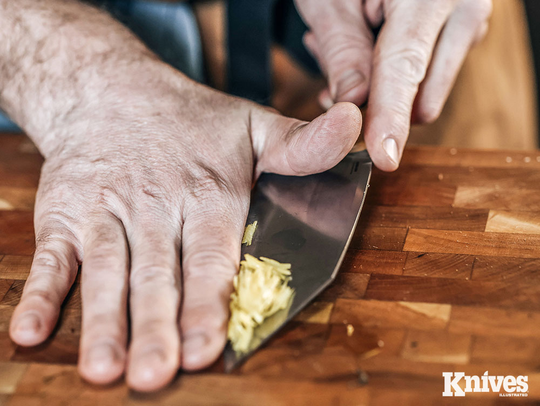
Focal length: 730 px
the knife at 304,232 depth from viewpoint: 29 cm.
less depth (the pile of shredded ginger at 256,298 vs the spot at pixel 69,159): The pile of shredded ginger at 256,298.
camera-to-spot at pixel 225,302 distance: 27 cm.
